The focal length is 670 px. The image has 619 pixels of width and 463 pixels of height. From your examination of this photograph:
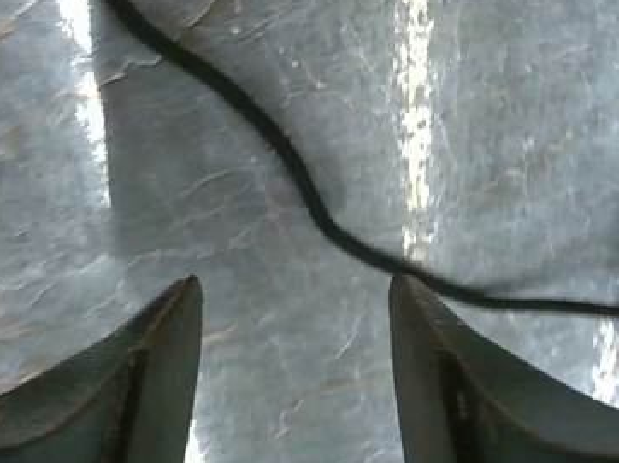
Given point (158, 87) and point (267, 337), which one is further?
point (267, 337)

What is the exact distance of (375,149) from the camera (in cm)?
16.2

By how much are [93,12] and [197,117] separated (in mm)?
31

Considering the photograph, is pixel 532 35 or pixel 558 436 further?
pixel 532 35

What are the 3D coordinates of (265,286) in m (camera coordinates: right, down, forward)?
(-0.011, 0.014, 0.176)

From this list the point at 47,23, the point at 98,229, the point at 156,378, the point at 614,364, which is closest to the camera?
the point at 156,378

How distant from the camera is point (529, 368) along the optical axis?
0.098m

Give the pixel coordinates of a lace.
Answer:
(271, 128)

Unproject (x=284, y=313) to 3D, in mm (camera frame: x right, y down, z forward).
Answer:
(-7, 22, 181)

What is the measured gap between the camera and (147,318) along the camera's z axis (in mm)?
118

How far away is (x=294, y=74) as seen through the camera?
15.0 cm

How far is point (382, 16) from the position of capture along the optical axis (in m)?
0.147

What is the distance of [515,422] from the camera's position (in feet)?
0.246

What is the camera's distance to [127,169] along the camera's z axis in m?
0.155

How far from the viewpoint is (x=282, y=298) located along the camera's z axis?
17.9 centimetres

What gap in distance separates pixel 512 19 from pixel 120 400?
120 mm

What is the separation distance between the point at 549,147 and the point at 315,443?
0.111 m
